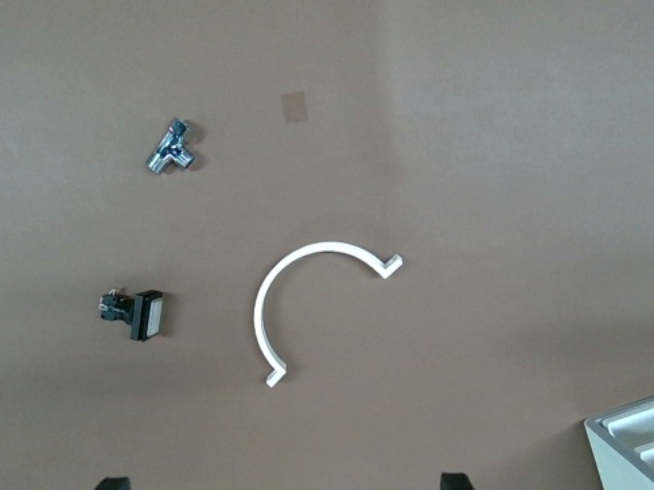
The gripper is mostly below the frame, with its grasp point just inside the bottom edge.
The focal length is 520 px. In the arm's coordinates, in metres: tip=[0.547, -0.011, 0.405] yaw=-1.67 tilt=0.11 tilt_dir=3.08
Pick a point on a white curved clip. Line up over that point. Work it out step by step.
White curved clip: pixel (388, 268)
Going straight down, the gripper lands at: (310, 270)
Error right in the image ~ 0.082 m
Error up in the image ~ 0.003 m
Image right, in the arm's axes = (cos(yaw), sin(yaw)) = (cos(-1.67), sin(-1.67)) = (-0.099, -0.995)
Image up, in the arm's axes = (-sin(yaw), cos(yaw)) = (0.995, -0.099)
Move = error right * image right + error up * image up = 0.082 * (-0.099, -0.995) + 0.003 * (0.995, -0.099) = (-0.005, -0.082) m
Target = tip + move = (0.547, -0.011) + (-0.005, -0.082) = (0.542, -0.093) m
Distance to move = sqrt((-0.005)**2 + (-0.082)**2) = 0.082 m
Lined up before moving (within 0.02 m)? 0.082 >= 0.02, so no
